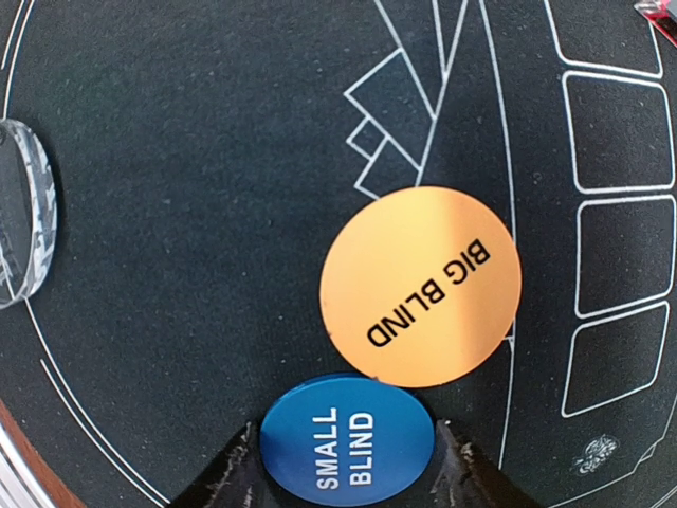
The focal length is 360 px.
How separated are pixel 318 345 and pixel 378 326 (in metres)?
0.016

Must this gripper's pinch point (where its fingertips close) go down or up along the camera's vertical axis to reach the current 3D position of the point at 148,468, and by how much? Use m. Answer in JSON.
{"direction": "down", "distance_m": 0.019}

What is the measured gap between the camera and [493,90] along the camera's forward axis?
0.076 m

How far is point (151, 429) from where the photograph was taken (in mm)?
91

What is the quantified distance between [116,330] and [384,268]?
0.075m

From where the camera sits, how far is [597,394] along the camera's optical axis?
0.298 ft

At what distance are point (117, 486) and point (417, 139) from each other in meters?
0.154

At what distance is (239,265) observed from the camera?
0.082m

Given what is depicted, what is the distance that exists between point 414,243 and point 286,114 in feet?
0.135

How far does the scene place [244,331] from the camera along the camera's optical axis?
0.085 metres

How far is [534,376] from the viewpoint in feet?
0.291

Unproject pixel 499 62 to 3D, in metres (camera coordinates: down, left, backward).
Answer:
(-0.046, -0.039, -0.075)

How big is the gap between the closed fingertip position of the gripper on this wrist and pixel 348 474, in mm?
9

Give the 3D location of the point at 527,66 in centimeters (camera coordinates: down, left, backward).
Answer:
(-4.7, -4.7, -7.5)

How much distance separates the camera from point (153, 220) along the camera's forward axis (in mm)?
80

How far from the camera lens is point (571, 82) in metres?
0.075

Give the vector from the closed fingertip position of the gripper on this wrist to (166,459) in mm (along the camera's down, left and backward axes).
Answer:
(13, 59, -1)

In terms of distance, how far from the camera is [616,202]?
0.081m

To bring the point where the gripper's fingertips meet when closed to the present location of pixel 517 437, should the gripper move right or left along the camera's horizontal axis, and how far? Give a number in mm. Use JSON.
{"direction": "right", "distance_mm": 53}

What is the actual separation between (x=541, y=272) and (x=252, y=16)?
0.097 meters

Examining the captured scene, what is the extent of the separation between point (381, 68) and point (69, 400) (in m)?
0.139

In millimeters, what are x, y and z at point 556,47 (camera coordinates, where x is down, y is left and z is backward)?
(-54, -57, -73)
